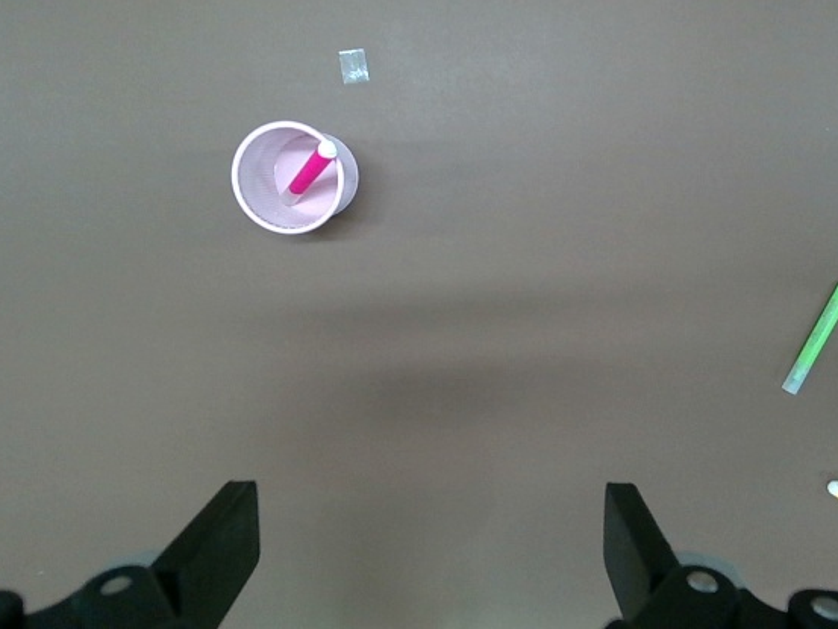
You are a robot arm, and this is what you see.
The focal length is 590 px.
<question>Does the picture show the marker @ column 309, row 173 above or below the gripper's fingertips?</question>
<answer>The marker @ column 309, row 173 appears above the gripper's fingertips in the picture.</answer>
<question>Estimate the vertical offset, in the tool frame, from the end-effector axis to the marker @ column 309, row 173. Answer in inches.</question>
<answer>Move 4.6 in up.</answer>
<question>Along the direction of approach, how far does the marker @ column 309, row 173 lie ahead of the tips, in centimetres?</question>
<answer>Roughly 35.6 cm.</answer>
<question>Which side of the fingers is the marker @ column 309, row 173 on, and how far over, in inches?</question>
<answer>Estimate: 5.1 in left.</answer>
